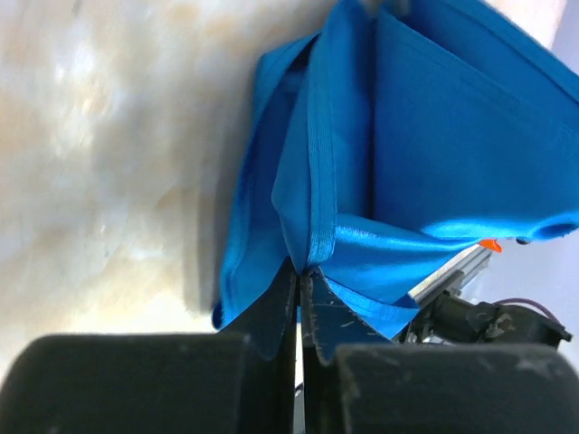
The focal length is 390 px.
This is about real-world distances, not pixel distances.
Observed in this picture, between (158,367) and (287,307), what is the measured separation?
6.5 cm

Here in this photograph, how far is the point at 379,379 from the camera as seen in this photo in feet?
0.10

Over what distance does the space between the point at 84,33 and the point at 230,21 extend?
57 millimetres

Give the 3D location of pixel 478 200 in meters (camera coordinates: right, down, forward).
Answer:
(0.084, -0.007, 0.171)

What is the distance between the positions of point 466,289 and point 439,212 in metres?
0.60

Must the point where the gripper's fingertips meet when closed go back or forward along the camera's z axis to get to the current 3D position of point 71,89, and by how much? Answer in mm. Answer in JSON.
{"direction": "back", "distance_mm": 27}

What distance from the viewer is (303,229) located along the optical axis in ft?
0.44

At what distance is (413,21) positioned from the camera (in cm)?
19.5

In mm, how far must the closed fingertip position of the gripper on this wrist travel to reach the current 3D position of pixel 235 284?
53

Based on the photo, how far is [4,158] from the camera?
0.378 ft

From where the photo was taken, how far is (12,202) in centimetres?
12.0

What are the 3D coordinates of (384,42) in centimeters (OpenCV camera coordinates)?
(4.8, -8.7, 19.3)

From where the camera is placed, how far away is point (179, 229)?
17.2cm

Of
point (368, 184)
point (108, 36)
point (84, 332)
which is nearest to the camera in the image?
point (108, 36)

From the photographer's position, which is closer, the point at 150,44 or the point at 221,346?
the point at 221,346

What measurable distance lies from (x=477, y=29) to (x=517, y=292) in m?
0.73

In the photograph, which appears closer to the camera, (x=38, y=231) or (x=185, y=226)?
(x=38, y=231)

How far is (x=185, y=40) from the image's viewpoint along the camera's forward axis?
14.5 cm

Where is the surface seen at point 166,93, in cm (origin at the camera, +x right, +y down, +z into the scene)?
(-4.6, -4.6, 14.6)

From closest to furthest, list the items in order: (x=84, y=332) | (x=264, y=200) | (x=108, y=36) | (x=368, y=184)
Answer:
(x=108, y=36), (x=84, y=332), (x=264, y=200), (x=368, y=184)

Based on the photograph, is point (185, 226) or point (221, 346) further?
point (185, 226)

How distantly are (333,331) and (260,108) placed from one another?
118mm

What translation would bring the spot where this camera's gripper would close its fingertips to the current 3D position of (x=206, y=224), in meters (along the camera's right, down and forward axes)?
(-0.043, -0.016, 0.034)

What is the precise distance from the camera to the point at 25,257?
0.13 m

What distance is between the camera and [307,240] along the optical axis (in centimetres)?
13.2

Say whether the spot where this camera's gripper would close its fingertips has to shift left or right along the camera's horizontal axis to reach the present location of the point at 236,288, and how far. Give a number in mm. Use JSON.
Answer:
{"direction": "left", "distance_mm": 30}

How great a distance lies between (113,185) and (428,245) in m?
0.14
